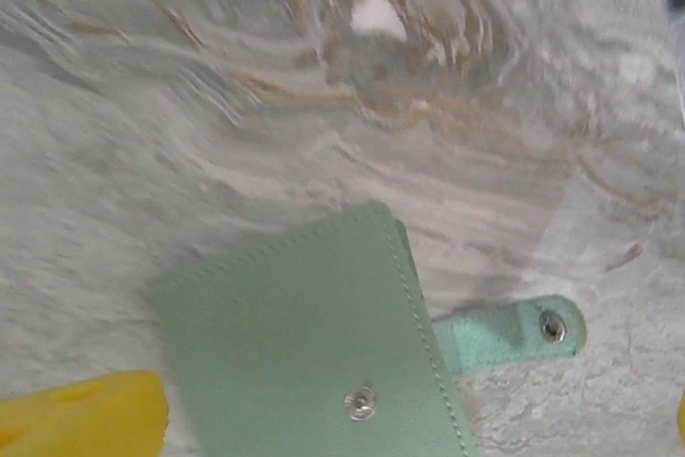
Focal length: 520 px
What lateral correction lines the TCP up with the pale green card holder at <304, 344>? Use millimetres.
35 millimetres to the left

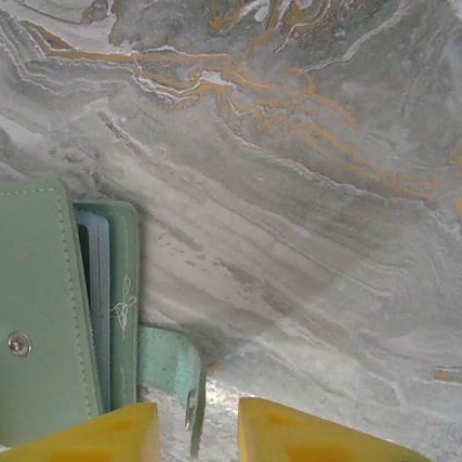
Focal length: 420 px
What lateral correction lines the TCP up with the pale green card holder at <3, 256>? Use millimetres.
63 millimetres to the left

